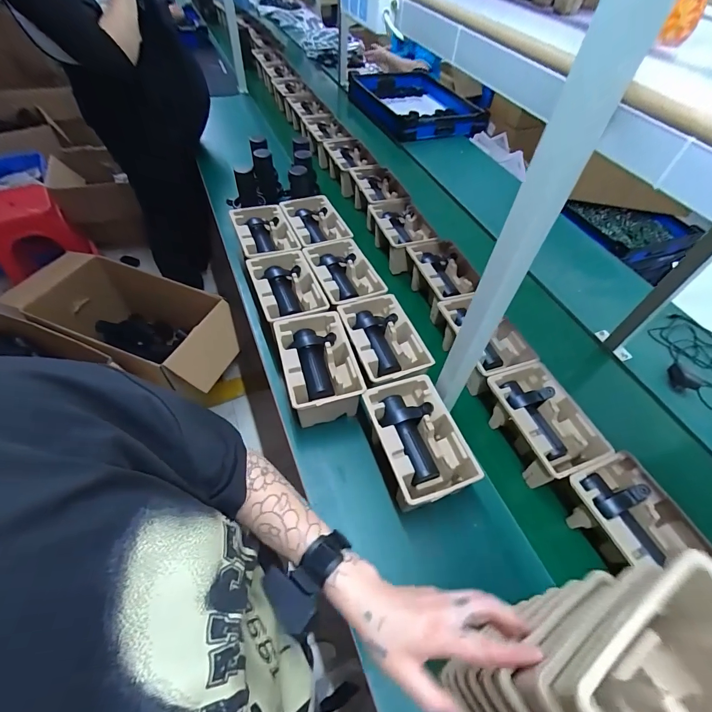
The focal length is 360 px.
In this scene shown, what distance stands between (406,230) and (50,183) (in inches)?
81.30

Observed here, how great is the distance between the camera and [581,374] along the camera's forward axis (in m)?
1.064

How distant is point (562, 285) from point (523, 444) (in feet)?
2.272

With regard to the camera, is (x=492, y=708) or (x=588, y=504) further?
(x=588, y=504)

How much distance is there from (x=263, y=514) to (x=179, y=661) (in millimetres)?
182

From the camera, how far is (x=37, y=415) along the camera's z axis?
0.692 feet

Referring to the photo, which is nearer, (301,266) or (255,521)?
(255,521)

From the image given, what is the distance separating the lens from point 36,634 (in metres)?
0.159

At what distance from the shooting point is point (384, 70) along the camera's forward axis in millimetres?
2102

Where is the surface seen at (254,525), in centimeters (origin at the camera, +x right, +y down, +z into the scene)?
(-10.9, 18.4, 38.6)

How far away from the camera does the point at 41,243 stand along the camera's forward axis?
1751mm

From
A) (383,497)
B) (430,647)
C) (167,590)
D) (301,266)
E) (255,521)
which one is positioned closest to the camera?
(167,590)

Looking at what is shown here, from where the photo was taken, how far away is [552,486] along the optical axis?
70.6cm

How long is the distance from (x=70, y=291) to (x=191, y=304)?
2.159 ft

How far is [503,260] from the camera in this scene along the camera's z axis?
48.4 centimetres

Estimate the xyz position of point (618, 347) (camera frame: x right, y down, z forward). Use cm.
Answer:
(68.8, -2.1, 92.2)

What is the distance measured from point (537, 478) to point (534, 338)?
2.072 ft

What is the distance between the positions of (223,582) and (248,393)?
1.513m

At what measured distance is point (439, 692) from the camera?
0.298 metres

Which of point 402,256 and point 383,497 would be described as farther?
point 402,256

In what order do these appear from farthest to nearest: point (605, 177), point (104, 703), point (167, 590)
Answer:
point (605, 177)
point (167, 590)
point (104, 703)

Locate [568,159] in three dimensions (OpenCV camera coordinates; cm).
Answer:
(22.1, -20.3, 37.2)

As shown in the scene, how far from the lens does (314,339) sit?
77.4cm
